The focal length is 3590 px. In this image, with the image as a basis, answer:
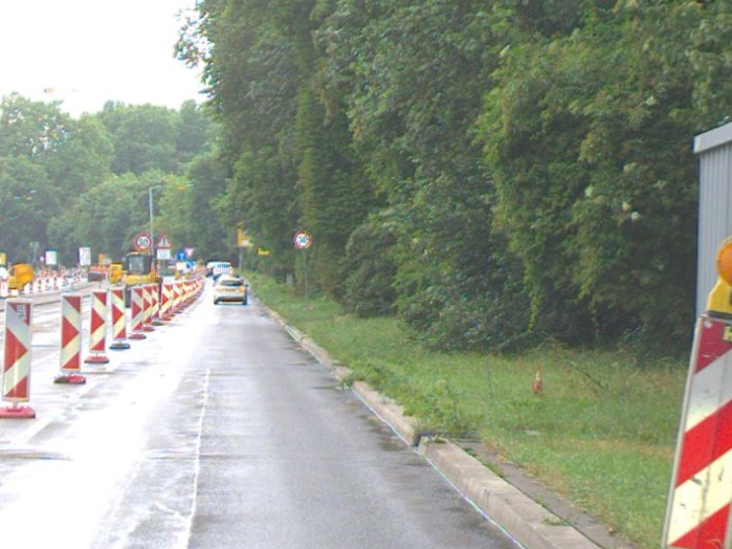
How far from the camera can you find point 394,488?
81.6 feet

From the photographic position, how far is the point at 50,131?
84.0 feet

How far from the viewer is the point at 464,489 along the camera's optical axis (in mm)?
24858

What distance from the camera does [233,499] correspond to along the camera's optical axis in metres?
23.6

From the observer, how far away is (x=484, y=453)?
88.4 feet

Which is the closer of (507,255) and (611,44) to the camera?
(611,44)

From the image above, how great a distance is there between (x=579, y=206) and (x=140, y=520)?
24025mm

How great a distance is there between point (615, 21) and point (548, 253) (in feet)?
20.2

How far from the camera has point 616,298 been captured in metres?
51.4

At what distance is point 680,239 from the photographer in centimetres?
4400

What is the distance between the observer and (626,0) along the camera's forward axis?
46.0 meters

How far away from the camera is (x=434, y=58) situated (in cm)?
5258

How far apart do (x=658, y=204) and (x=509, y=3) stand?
9.33 metres

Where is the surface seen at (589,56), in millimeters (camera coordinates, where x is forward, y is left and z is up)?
(45271, -2810, 2730)

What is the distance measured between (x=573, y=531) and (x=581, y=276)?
85.5 ft

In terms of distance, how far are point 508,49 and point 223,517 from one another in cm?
3247

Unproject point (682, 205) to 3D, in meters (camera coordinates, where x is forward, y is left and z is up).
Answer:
(43.73, -3.83, 0.83)

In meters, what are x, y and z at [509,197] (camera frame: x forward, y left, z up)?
(52.81, -2.10, 1.12)

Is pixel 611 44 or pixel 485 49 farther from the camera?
pixel 485 49

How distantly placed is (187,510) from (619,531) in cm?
390
